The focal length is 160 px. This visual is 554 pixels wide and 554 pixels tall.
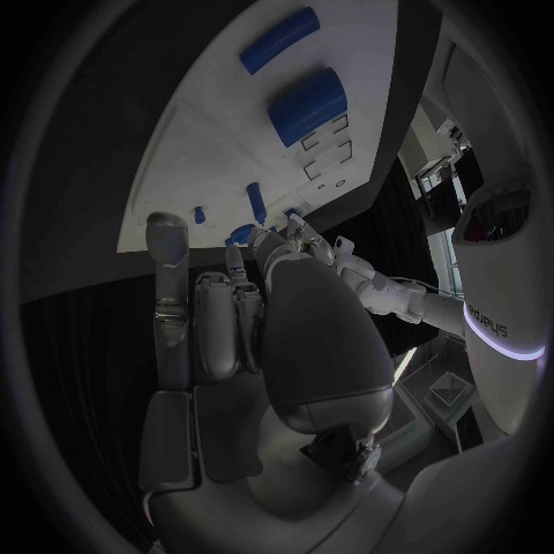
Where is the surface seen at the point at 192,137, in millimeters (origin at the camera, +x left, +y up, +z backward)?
(61, 83, -90)

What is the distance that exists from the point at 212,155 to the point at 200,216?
0.234 feet

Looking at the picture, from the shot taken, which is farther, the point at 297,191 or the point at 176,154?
the point at 297,191

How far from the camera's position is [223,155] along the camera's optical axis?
12.1cm

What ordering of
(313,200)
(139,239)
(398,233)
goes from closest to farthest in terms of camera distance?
(139,239), (313,200), (398,233)

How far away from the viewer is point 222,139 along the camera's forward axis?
4.14 inches

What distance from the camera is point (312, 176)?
195mm

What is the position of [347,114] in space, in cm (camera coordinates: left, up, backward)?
(-8.3, 14.2, -12.3)

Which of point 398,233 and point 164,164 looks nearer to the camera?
point 164,164

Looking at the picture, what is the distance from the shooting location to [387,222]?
1.171 meters

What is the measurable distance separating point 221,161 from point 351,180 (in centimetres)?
28.0

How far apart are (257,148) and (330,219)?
1.663 feet

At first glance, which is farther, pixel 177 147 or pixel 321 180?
pixel 321 180

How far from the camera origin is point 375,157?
0.222m

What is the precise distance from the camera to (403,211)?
3.524ft

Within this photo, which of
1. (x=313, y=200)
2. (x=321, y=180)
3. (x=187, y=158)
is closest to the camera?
(x=187, y=158)

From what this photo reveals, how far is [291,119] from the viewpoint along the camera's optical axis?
93 mm

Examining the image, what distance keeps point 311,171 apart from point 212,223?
17.3cm

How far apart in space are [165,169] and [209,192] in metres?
0.061

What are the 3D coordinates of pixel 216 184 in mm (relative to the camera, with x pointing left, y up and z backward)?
(61, 80, -151)

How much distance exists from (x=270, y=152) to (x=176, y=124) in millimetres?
109

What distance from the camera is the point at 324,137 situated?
14.0 cm

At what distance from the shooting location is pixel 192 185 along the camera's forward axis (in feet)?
0.441
